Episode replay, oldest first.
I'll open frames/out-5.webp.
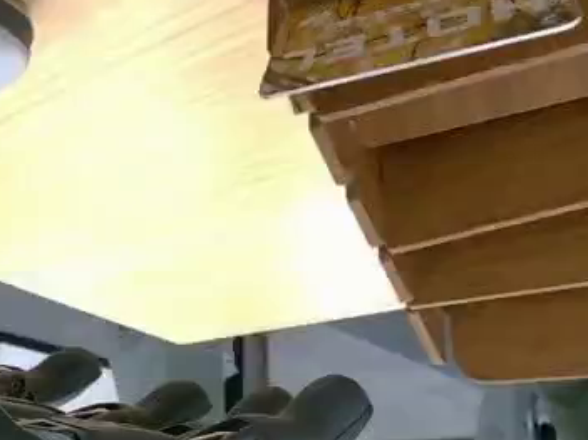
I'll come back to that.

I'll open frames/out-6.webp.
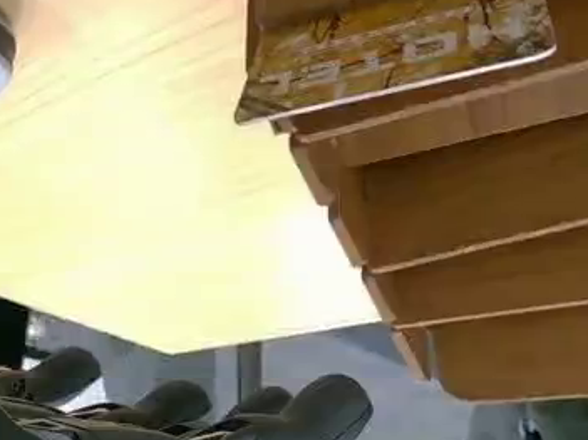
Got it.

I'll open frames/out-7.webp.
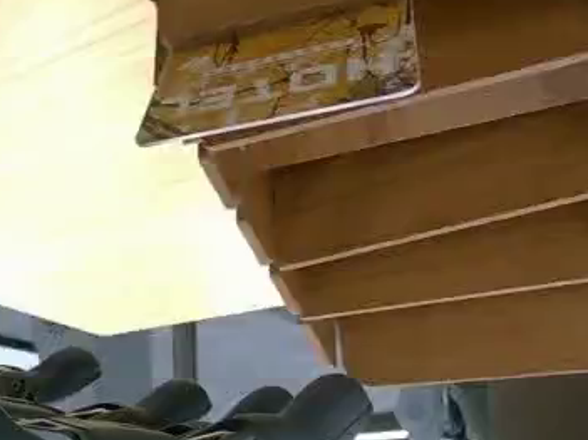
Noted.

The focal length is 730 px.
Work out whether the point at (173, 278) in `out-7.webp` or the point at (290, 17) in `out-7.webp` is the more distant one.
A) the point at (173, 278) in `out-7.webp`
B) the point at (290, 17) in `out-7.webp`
A

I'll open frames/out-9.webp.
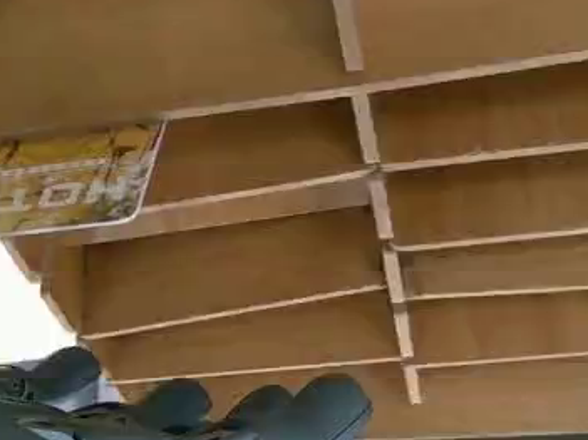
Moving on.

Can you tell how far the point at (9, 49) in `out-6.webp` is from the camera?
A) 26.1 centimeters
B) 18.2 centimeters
A

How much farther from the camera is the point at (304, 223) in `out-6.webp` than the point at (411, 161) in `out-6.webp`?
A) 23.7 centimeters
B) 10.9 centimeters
A

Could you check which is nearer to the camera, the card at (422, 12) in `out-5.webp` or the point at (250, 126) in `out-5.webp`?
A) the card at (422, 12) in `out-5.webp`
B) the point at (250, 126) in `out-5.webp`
A

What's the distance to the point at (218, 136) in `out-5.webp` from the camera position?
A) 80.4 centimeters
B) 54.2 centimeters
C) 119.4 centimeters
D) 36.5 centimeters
D

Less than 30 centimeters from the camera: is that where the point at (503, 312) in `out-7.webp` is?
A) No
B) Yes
B

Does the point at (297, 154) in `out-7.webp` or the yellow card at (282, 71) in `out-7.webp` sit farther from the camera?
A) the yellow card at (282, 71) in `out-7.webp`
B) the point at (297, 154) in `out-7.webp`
B

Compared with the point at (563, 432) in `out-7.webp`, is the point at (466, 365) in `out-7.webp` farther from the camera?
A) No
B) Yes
A

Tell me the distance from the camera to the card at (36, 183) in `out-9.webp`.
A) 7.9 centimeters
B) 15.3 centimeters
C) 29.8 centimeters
B

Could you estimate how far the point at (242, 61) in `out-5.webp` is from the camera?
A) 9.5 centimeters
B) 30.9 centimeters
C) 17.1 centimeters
B

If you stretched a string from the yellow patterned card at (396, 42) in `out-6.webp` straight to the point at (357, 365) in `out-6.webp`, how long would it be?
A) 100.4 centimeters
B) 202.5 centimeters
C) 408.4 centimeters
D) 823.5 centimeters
C

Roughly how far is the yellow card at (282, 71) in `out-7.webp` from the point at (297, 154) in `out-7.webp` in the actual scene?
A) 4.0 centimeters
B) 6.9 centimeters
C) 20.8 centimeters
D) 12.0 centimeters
B

